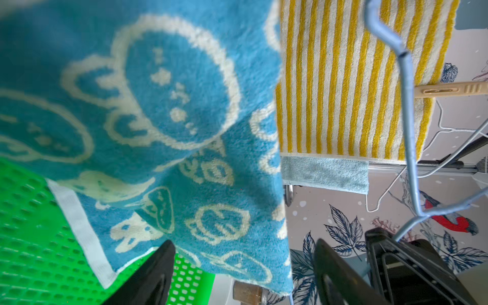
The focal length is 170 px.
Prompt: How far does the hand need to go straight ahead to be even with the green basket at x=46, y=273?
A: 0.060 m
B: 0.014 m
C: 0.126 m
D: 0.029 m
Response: D

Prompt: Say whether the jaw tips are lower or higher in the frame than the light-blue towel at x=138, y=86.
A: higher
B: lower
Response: B

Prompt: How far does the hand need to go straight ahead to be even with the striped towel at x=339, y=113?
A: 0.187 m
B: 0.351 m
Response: A

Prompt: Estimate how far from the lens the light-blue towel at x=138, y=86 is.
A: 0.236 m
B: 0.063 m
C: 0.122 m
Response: B

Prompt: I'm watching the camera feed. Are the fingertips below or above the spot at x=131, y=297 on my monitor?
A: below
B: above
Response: B

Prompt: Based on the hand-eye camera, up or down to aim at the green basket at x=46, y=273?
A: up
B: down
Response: B

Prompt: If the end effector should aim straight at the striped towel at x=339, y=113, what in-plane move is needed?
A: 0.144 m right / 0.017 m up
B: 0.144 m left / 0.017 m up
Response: A

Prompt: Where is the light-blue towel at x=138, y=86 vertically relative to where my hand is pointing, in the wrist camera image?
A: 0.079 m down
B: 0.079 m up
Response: B

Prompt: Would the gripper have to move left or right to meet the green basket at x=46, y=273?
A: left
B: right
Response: A

